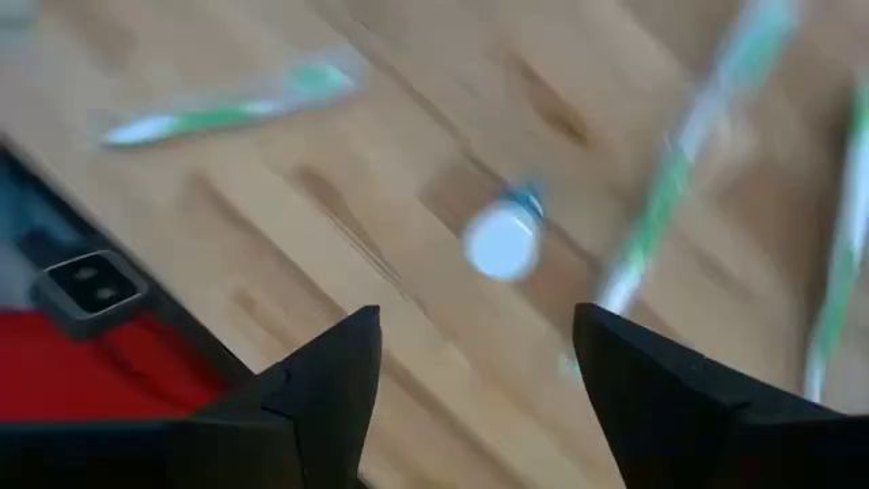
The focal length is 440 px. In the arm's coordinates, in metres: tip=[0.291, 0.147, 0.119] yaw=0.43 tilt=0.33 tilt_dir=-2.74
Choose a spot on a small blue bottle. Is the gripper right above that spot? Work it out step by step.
Small blue bottle: pixel (505, 242)
Where the gripper would land: (513, 262)
Offset right in the picture ≈ -0.003 m
Offset up in the picture ≈ 0.006 m
Picture right, in the arm's axes = (cos(yaw), sin(yaw)) = (cos(0.43), sin(0.43)) = (0.909, 0.417)
Picture up, in the arm's axes = (-sin(yaw), cos(yaw)) = (-0.417, 0.909)
Move = offset right · picture right + offset up · picture up = -0.003 · (0.909, 0.417) + 0.006 · (-0.417, 0.909) = (-0.005, 0.004) m
Target = tip + move = (0.291, 0.147) + (-0.005, 0.004) = (0.286, 0.151) m
Distance to move = √((-0.005)² + 0.004²) = 0.006 m
Lined up (within 0.02 m)? 0.006 < 0.02, so yes
